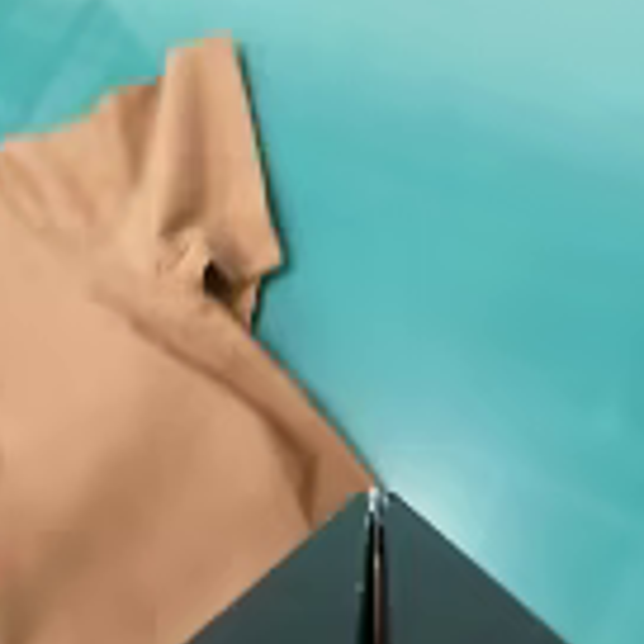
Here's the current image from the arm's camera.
point x=423, y=617–point x=215, y=49 distance (millimeters) = 552
point x=419, y=494–point x=423, y=494 distance (millimeters) = 2
point x=423, y=494 depth from viewpoint (millimeters) = 523
point x=419, y=494 depth (from camera) (millimeters) = 523
larger camera distance point x=423, y=617 or point x=215, y=49 = point x=215, y=49
lens-to-point x=518, y=617 distance (millimeters) = 120
